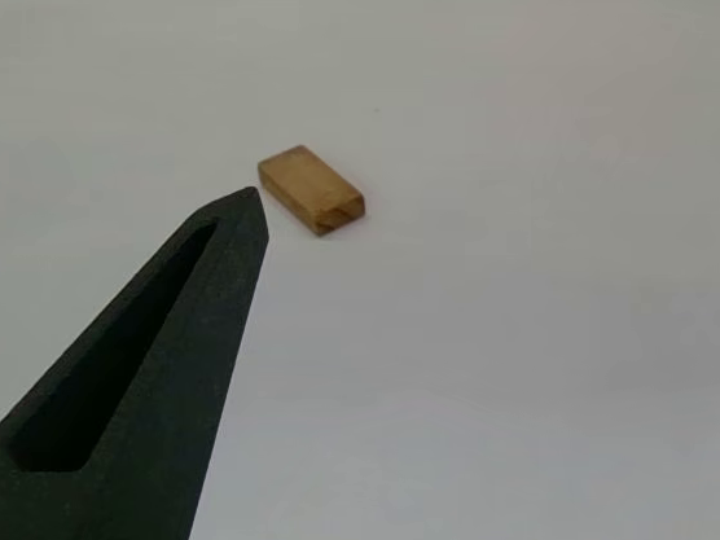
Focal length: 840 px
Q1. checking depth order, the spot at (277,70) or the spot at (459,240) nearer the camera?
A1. The spot at (459,240)

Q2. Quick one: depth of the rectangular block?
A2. Around 41 cm

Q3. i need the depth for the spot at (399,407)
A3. Around 32 cm

